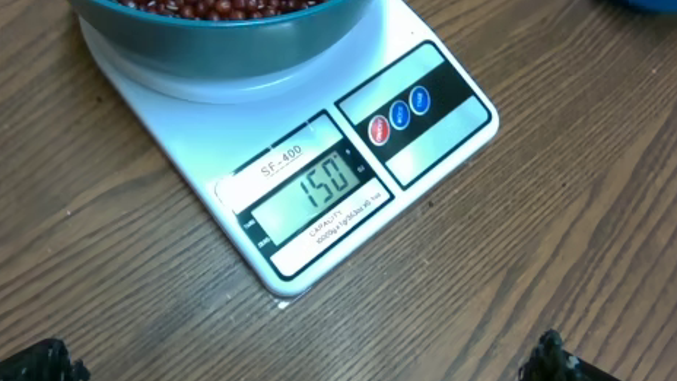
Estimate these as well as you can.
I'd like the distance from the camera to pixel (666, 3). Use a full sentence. The range from the camera to pixel (666, 3) is 0.297 meters.
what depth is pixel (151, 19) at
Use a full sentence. From where the picture was taken, pixel (151, 19) is about 0.145 meters away.
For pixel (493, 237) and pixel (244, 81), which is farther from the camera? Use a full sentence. For pixel (493, 237) versus pixel (244, 81), the deeper object is pixel (493, 237).
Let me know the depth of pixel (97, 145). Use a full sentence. Relative to the camera, pixel (97, 145) sits at a depth of 0.233 meters.
